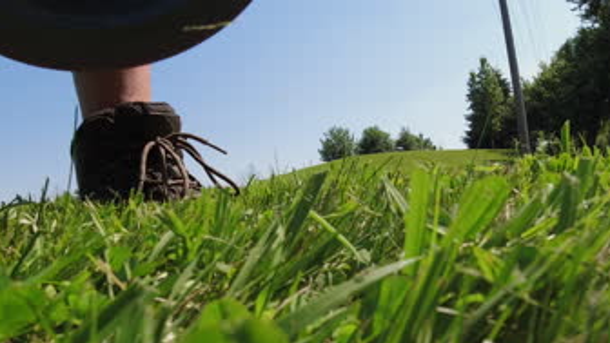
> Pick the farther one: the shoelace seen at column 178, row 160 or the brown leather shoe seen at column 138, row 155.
The brown leather shoe.
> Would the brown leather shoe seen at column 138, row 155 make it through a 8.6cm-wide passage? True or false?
False.
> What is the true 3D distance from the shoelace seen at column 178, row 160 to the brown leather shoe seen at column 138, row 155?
179mm.
